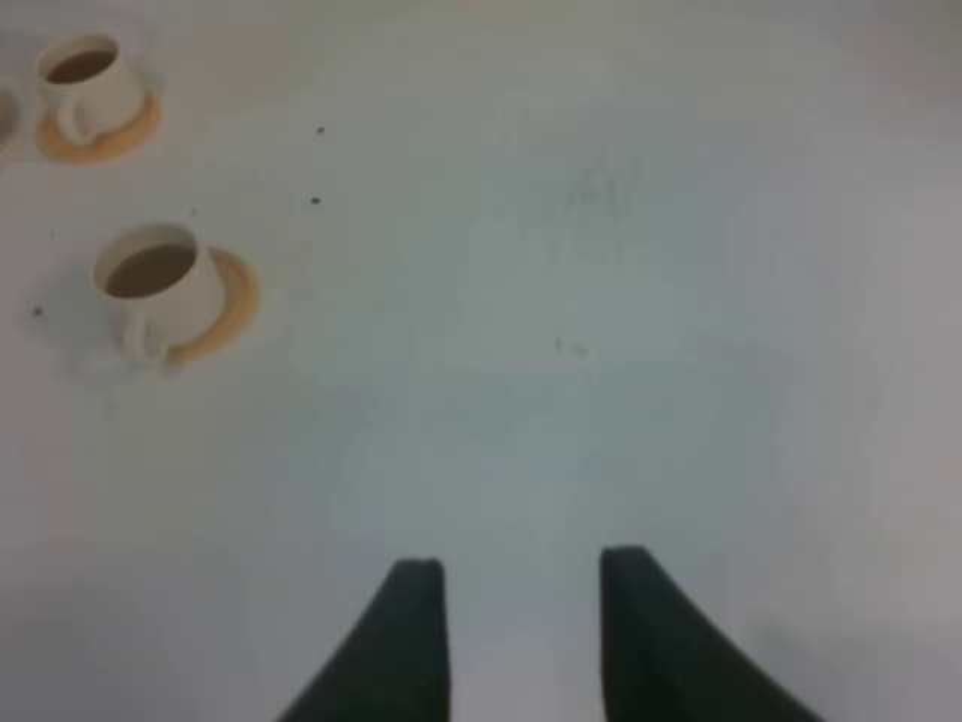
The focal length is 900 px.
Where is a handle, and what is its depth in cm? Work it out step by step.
Location: (136, 334)
Edges: (127, 322), (157, 364)
Apparent size = √((157 − 127)² + (364 − 322)²) = 52 px
True size ≈ 2.4 cm
Depth = focal length × true size ÷ apparent size = 900 × 2.4 ÷ 52 = 41.5 cm
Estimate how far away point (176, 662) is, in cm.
32.5
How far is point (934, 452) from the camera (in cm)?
35.7
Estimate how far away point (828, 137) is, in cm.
48.1
